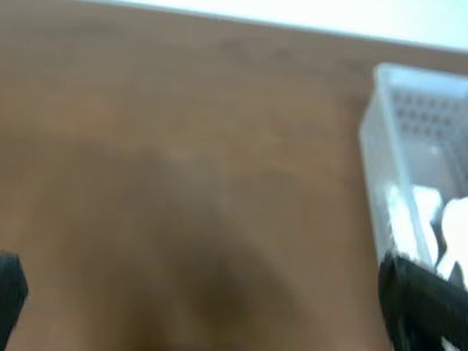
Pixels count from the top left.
Left or right: where is the white plastic spoon at pixel (466, 222) relative to the jaws?
Answer:
right
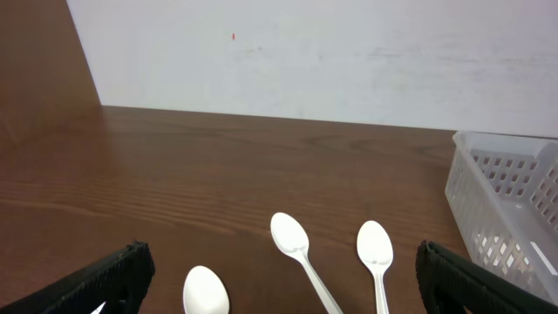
Left or right: where is the container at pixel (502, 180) relative to the jaws?
Answer:
right
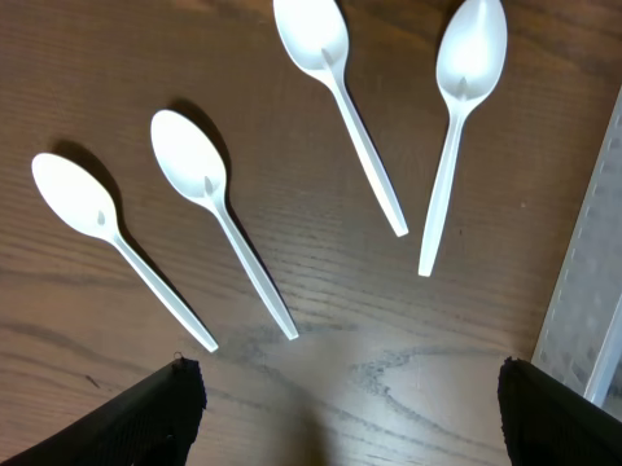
Left or right: where is the white plastic spoon at pixel (75, 194) relative to the jaws?
Answer:
left
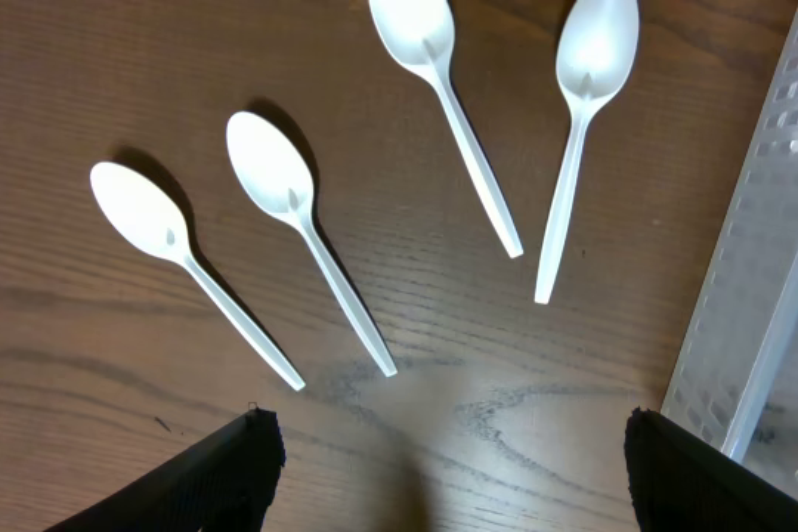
Left or right: where is the white plastic spoon at pixel (142, 213) relative to the jaws?
Answer:
left
